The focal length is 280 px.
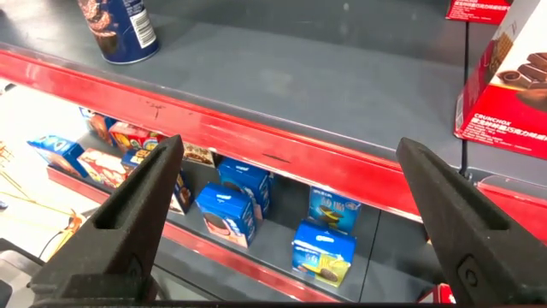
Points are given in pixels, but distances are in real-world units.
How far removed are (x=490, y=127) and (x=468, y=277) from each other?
0.556ft

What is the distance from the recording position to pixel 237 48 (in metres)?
0.334

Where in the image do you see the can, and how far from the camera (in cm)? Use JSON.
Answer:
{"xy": [120, 31], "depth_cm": 29.6}

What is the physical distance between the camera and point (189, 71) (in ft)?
1.014

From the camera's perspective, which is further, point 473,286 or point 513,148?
point 513,148

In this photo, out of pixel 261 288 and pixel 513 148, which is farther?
pixel 261 288

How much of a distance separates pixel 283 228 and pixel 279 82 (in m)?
0.429

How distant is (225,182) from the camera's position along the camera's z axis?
585mm

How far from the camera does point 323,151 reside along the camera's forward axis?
0.234 m

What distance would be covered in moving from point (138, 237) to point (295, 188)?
0.629 metres

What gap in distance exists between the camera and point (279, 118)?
250 mm

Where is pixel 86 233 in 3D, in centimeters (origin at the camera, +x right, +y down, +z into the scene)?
(-4.9, 2.1, 7.3)

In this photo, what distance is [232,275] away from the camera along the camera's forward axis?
0.640 m

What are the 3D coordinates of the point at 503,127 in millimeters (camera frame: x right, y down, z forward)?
(165, -19, 197)

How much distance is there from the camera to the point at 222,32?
1.188 ft

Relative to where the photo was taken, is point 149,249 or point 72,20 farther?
point 72,20

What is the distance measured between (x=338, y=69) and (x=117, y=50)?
0.802 feet

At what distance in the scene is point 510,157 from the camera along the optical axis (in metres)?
0.204
